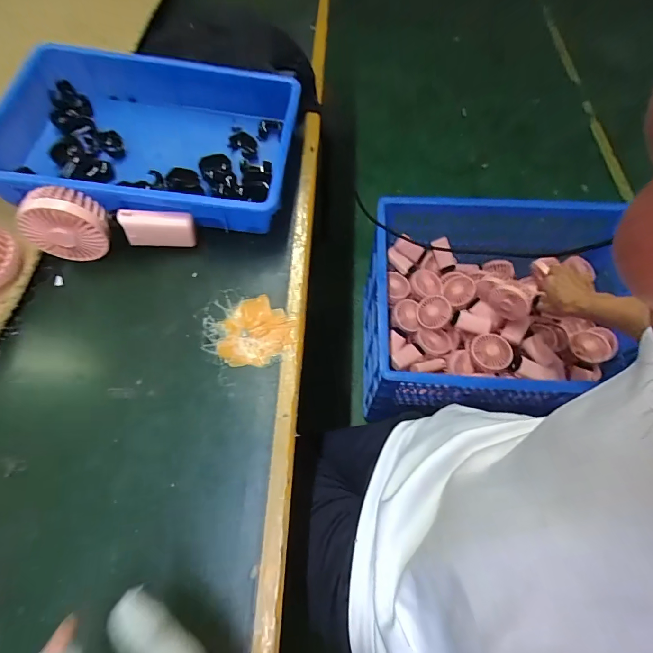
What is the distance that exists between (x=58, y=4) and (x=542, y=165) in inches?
67.82

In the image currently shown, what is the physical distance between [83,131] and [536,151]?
1.722 metres

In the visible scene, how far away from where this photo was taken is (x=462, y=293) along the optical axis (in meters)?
0.951

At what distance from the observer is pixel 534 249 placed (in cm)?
101.8

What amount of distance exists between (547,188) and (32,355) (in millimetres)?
1865

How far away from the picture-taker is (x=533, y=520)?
0.223 metres

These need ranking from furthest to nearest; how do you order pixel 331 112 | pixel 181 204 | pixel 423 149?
pixel 423 149 → pixel 331 112 → pixel 181 204

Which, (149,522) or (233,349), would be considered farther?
(233,349)

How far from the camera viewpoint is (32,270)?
0.433 m

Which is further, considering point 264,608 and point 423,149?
point 423,149

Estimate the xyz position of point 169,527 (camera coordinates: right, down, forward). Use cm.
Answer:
(-14.3, 18.3, 33.4)

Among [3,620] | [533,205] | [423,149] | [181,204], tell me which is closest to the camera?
[3,620]

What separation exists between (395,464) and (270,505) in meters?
0.177

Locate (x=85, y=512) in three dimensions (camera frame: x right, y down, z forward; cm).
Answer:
(-22.1, 17.0, 33.6)

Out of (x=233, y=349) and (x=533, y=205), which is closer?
(x=233, y=349)

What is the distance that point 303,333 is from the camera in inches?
16.56

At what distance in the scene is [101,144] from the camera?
0.496 meters

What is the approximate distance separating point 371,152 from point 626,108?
1204mm

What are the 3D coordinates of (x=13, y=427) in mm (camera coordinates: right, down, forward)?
(-317, 102, 369)

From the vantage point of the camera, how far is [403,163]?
151.9 centimetres

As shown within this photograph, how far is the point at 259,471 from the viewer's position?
35.5cm

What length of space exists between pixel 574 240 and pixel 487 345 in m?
0.440

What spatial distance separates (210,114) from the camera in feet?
1.810
